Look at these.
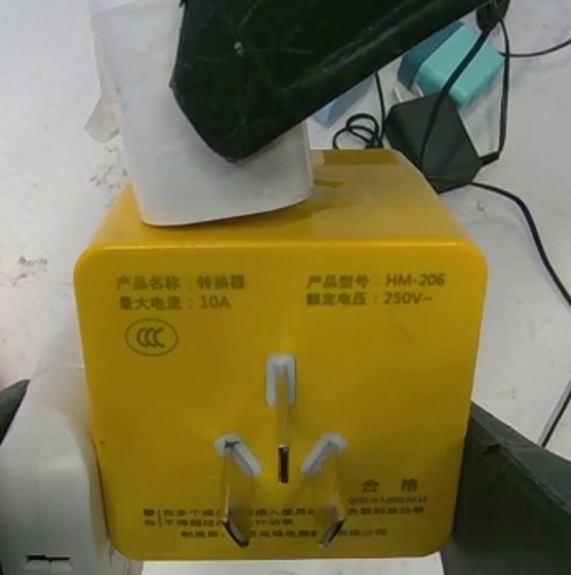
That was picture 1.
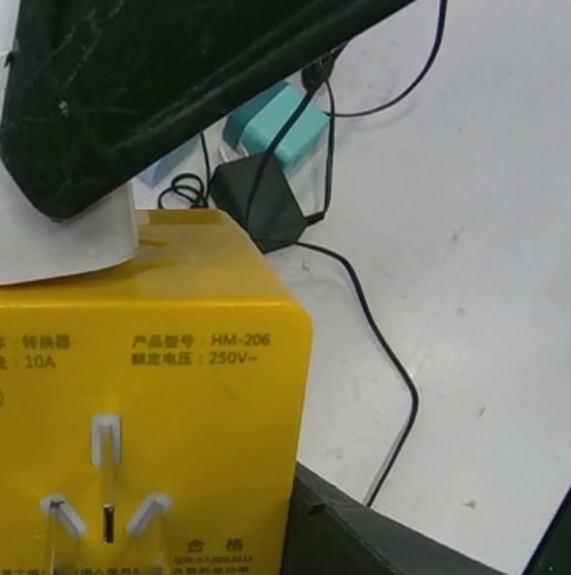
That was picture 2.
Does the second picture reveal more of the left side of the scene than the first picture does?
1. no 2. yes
1.
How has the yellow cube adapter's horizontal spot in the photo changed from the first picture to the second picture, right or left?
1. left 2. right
1.
